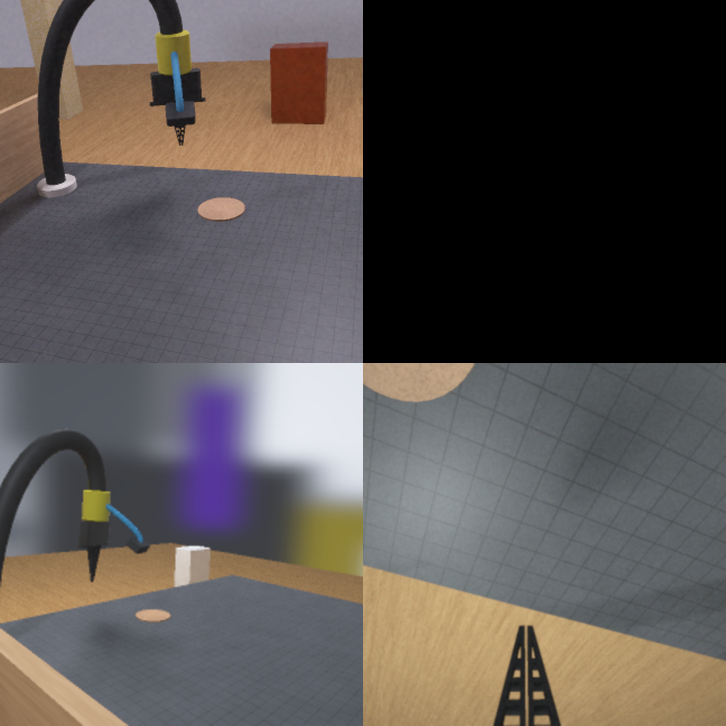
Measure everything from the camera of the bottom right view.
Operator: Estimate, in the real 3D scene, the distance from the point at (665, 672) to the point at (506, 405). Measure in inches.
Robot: My estimate is 68.9 in.
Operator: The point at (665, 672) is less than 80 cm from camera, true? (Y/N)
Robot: N
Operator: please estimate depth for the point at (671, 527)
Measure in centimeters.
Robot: About 23.3 cm from the camera.
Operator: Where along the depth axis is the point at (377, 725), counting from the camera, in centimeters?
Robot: I'd estimate 170.0 cm.
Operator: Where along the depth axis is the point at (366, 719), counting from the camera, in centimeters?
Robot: Somewhere near 164.8 cm.
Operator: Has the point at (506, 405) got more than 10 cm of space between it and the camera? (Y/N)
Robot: Y
